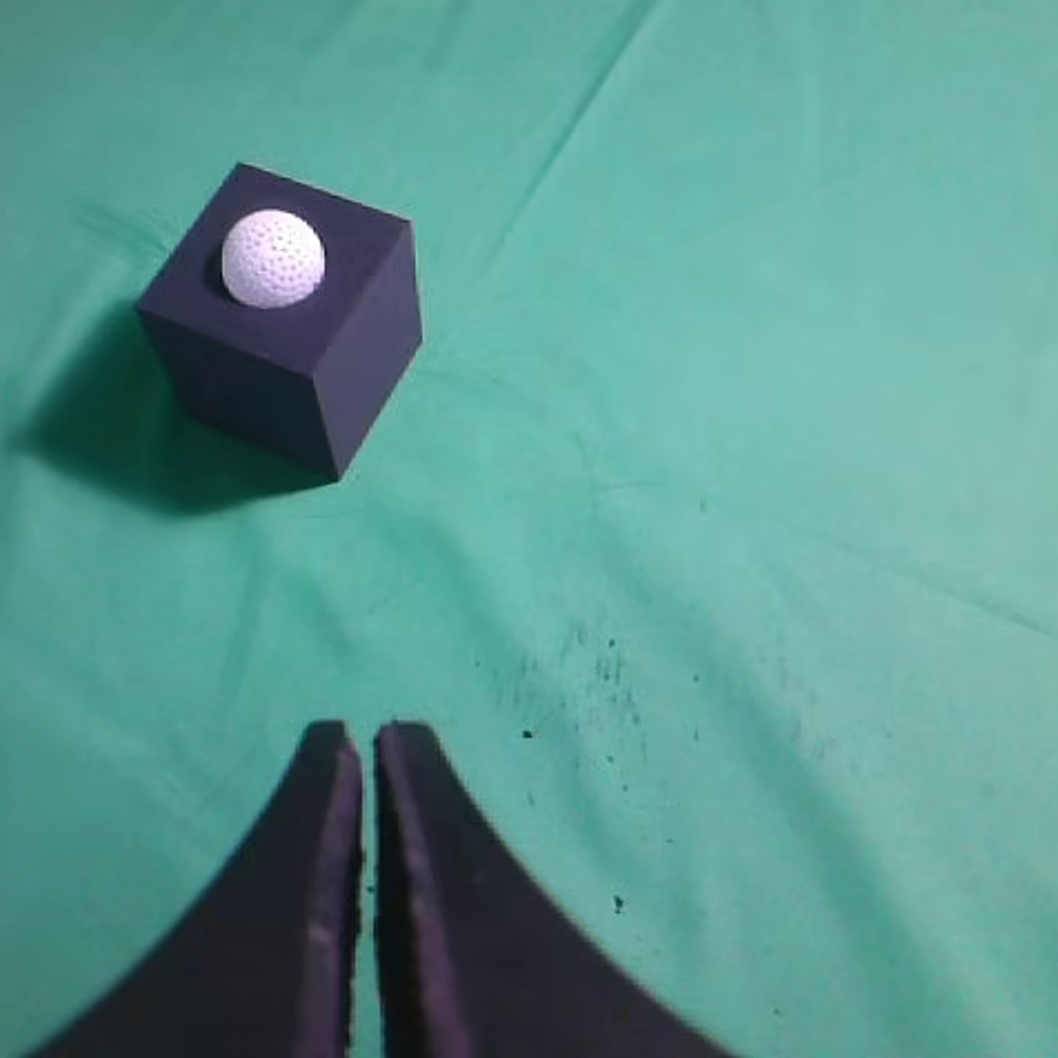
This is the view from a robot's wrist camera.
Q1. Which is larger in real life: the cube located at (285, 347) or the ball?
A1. The cube.

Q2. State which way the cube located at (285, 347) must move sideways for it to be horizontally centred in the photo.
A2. Right.

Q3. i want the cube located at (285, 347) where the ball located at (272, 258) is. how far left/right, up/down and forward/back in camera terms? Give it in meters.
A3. 0.005 meters to the left / 0.034 meters up / 0.007 meters forward.

